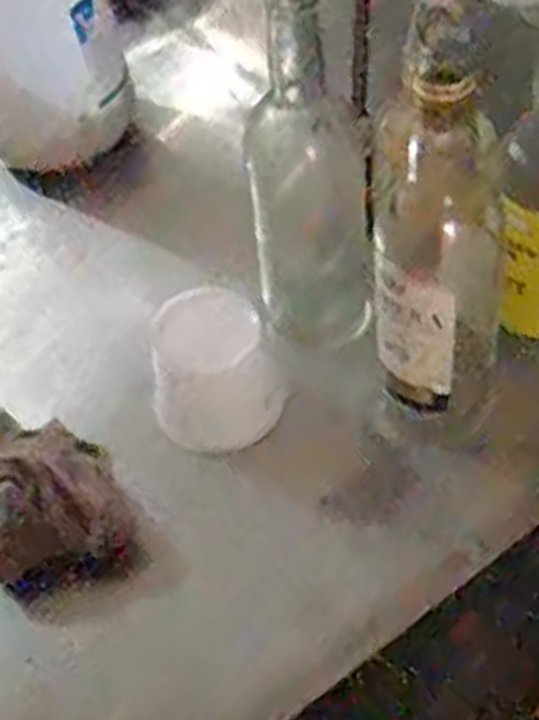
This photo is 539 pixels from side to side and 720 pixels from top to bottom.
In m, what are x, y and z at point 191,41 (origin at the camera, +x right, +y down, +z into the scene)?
(-0.086, -0.352, 1.137)

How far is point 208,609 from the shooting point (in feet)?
2.055

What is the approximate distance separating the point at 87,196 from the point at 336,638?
1.866ft

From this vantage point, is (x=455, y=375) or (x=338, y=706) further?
(x=455, y=375)

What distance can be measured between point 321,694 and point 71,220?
0.520 meters

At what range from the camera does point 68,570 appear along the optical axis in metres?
0.654

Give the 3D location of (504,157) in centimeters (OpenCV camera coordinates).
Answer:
(15.0, -12.8, 64.0)

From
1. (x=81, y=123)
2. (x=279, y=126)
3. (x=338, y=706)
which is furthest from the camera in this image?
(x=81, y=123)

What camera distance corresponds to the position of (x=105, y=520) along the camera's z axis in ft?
2.159

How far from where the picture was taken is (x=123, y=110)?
0.926 metres

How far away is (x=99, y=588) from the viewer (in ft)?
2.131

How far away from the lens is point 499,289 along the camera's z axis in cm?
65.9

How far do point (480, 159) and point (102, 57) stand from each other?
395 millimetres

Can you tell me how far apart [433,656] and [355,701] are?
2.25 inches

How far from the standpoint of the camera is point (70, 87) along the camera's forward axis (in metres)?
0.905

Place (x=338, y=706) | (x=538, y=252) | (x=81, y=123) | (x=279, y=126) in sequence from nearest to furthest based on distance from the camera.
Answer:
(x=338, y=706) < (x=538, y=252) < (x=279, y=126) < (x=81, y=123)

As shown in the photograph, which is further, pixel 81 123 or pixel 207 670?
pixel 81 123

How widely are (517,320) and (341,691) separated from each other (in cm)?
26.8

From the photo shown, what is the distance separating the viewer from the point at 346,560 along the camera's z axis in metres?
0.631

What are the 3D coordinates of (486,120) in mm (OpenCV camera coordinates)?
(135, -148, 623)

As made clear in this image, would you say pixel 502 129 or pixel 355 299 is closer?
pixel 502 129

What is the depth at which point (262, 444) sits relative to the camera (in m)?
0.705

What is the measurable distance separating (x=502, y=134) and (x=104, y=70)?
40.7 centimetres
